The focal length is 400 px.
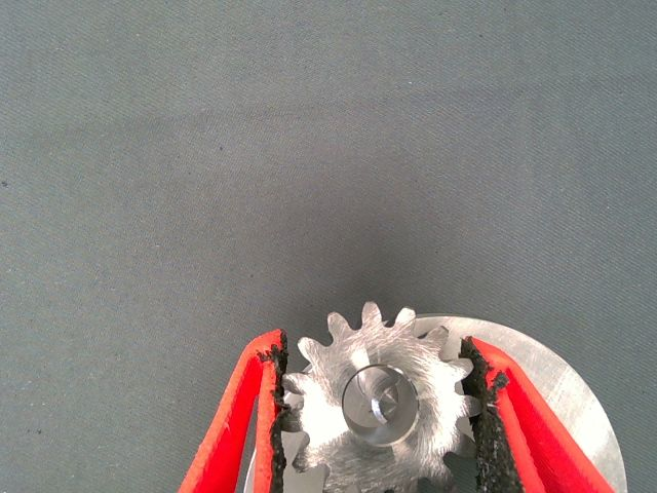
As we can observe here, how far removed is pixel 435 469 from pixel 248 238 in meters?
0.092

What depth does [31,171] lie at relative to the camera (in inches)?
5.20

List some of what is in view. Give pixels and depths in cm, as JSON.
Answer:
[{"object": "silvery planetary gear", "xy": [381, 396], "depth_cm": 7.9}]

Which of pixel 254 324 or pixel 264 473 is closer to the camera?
pixel 264 473

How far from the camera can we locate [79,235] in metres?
0.133

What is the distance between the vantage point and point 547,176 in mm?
146

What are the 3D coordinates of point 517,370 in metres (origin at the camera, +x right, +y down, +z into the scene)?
(0.036, 0.024, 0.078)

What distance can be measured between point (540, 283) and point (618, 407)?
55 mm

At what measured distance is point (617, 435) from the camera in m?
0.147

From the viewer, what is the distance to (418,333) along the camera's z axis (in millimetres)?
133

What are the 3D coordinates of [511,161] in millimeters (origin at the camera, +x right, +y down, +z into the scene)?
(65, -33, 145)

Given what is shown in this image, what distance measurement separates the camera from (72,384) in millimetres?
132

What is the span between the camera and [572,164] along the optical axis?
0.147m

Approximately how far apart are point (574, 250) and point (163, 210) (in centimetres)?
14.8

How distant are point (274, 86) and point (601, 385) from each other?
161 millimetres

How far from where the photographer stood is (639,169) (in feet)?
0.489

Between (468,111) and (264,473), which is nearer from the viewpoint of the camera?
(264,473)

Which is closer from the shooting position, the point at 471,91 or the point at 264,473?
the point at 264,473
